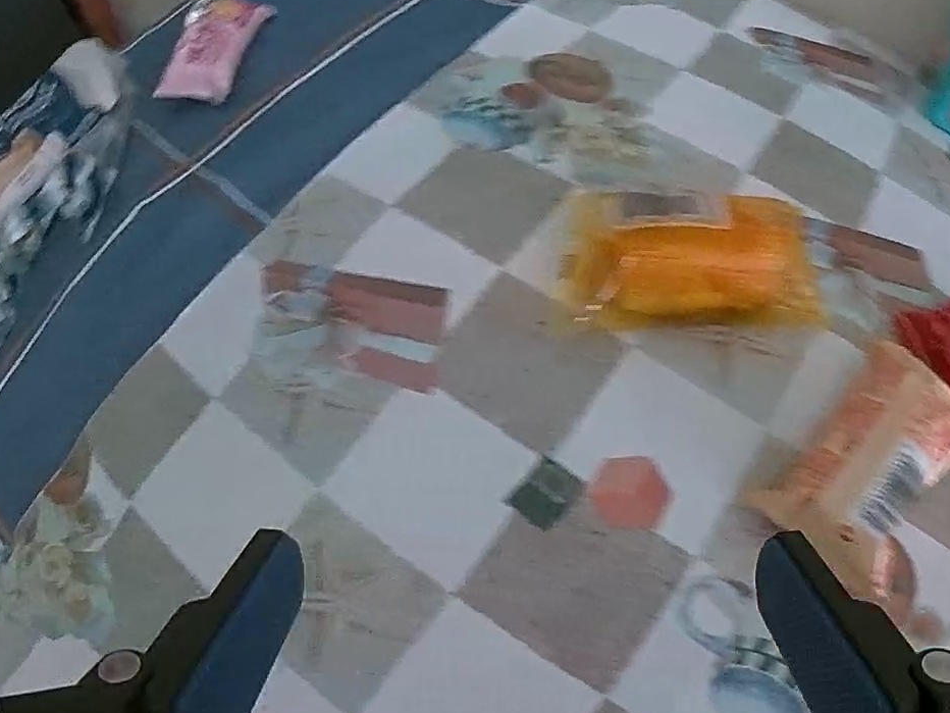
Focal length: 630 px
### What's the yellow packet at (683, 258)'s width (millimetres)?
Roughly 54 millimetres

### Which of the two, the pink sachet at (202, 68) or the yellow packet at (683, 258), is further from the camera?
The pink sachet

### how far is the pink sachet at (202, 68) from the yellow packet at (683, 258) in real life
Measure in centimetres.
Roughly 30.6 centimetres

